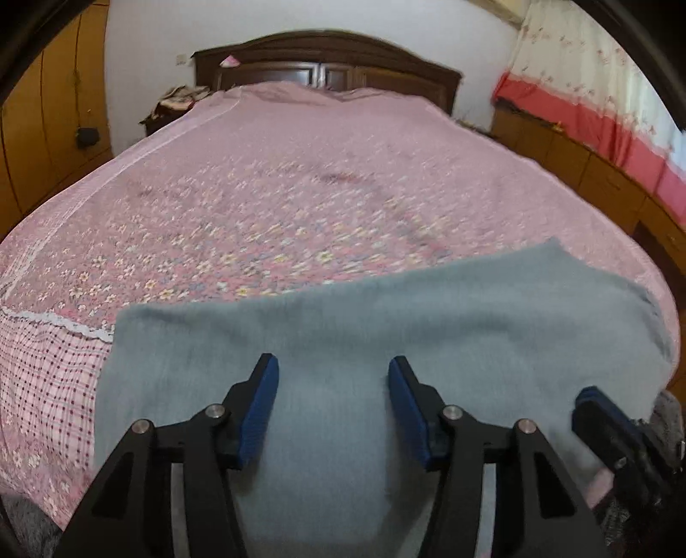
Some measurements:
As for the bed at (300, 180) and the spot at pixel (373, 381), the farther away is the bed at (300, 180).
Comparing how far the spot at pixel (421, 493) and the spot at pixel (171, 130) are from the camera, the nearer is the spot at pixel (421, 493).
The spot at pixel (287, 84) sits 1.198 m from the camera.
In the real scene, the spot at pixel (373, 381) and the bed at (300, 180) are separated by 0.242 m, point to point.
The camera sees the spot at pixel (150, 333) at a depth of 0.128 m.
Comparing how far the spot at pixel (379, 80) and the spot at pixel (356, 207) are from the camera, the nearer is the spot at pixel (356, 207).
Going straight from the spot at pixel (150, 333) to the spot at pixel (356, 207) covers 0.204 m.
